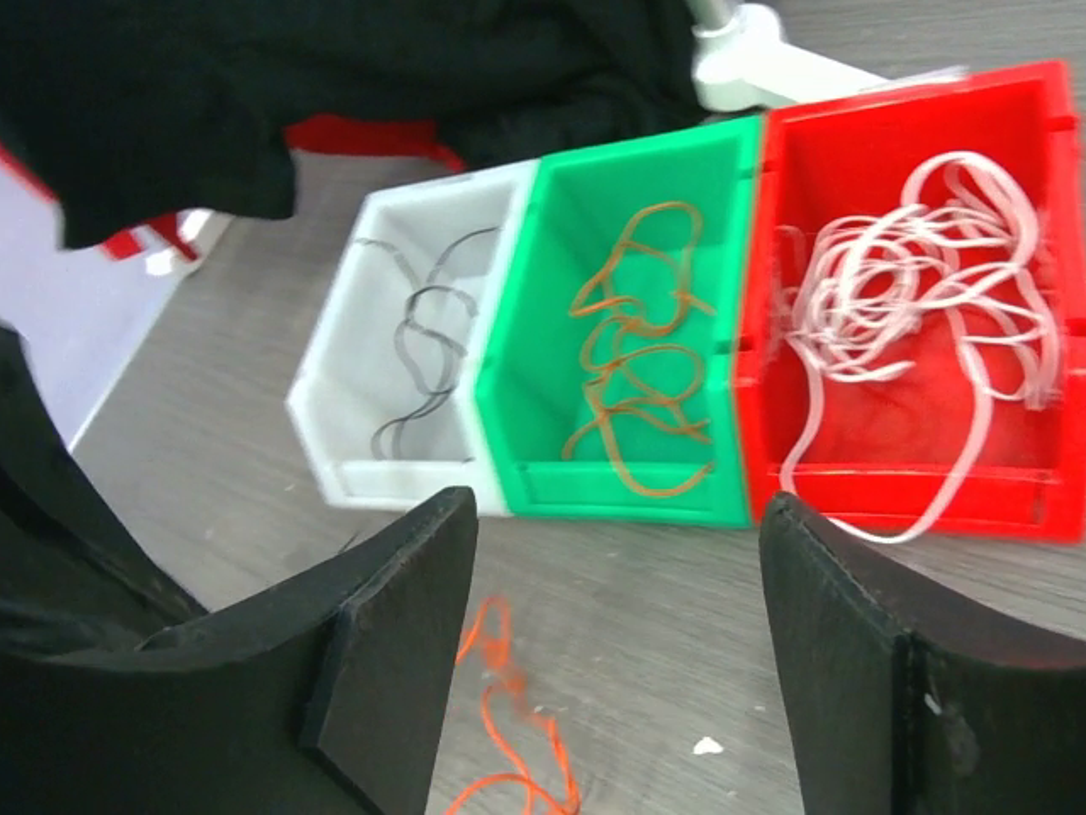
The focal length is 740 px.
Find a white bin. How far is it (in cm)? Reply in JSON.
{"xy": [353, 389], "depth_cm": 41.2}
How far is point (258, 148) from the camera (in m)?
0.431
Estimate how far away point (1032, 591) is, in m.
0.278
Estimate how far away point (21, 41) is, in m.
0.357
